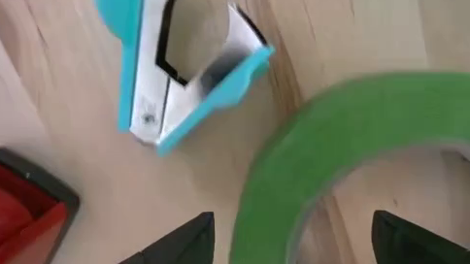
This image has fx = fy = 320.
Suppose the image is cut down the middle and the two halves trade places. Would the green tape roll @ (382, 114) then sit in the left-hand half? yes
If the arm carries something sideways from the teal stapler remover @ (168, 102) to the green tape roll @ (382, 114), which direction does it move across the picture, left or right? right
